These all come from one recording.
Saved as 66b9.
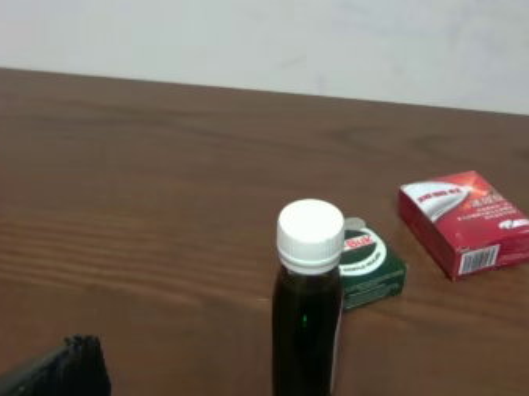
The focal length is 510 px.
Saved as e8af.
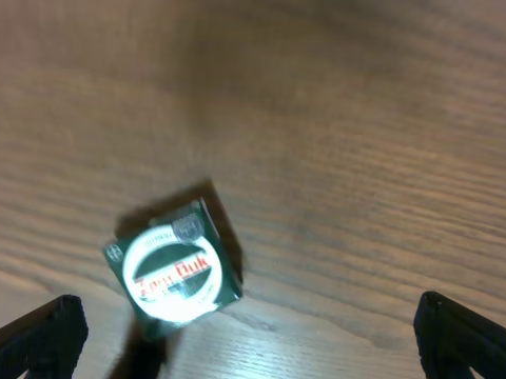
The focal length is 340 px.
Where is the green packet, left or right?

left

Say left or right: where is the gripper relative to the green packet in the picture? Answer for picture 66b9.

left

